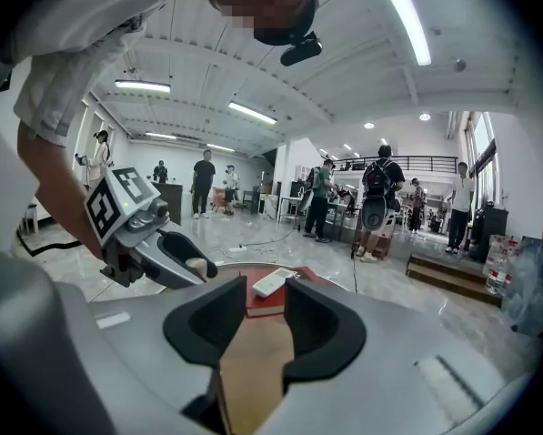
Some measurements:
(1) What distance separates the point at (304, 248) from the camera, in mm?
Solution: 2103 mm.
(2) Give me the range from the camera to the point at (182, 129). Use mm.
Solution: 3949 mm.
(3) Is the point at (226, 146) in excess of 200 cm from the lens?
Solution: Yes.
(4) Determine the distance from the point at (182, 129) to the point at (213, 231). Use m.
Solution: 4.442 m.
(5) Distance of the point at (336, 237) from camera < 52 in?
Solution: No.
